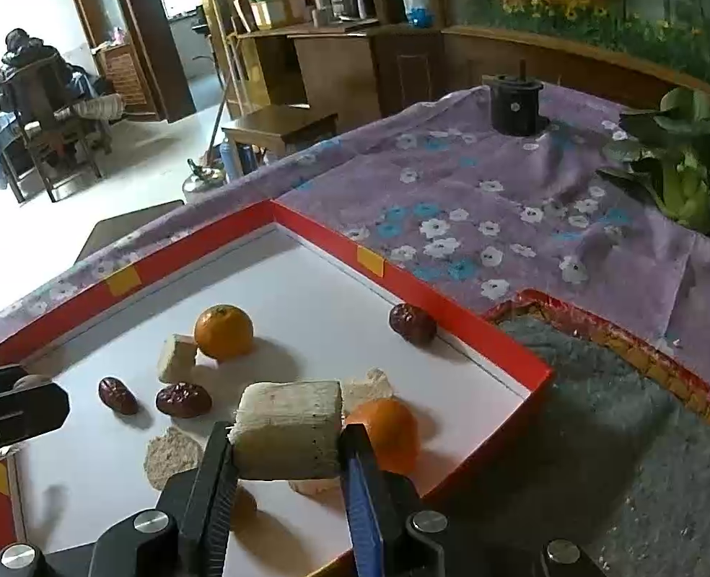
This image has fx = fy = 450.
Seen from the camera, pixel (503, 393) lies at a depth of 212 mm.
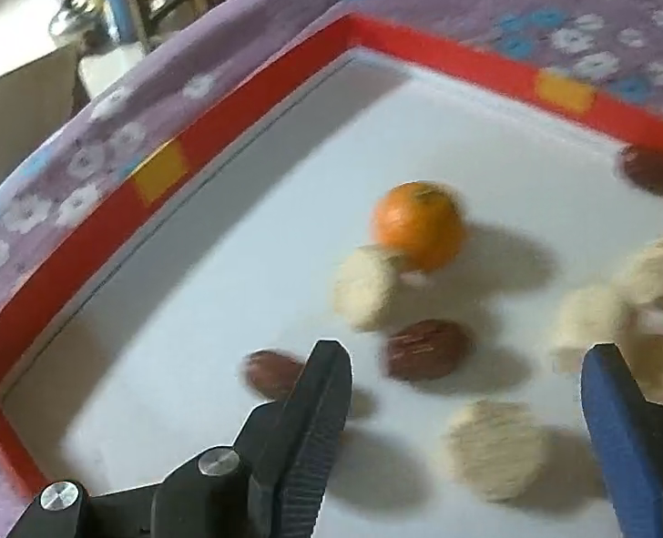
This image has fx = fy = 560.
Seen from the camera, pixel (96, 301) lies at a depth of 226 mm.
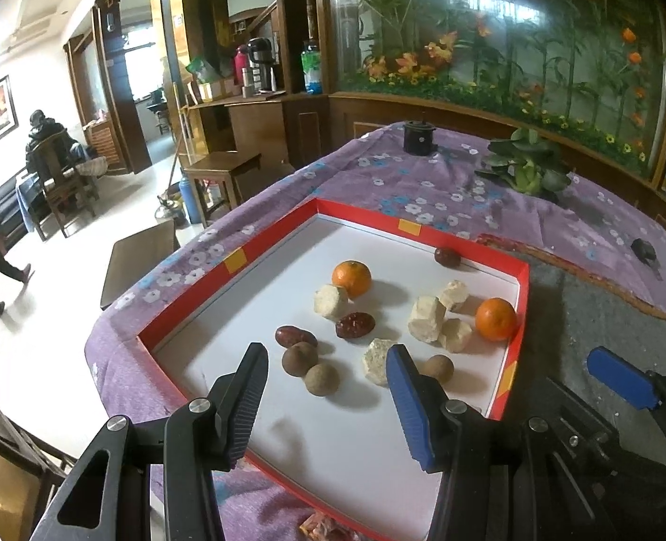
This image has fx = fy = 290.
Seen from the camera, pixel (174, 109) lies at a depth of 1684 mm.
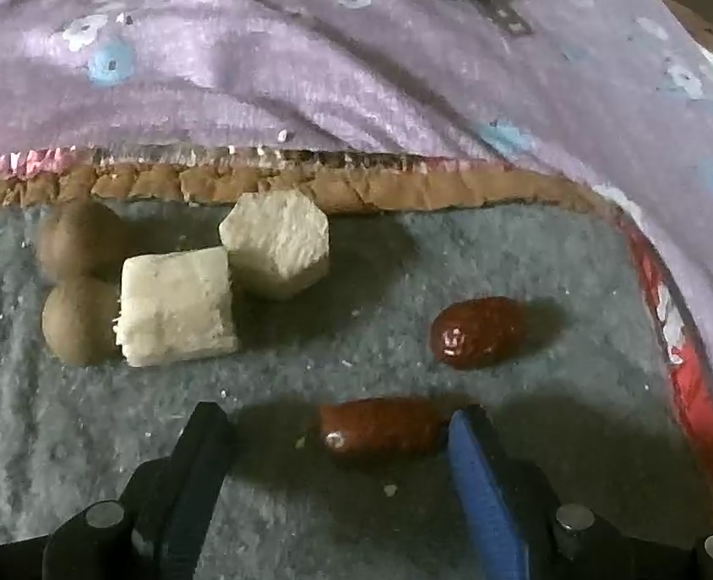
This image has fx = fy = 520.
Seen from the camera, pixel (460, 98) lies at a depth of 210 mm.
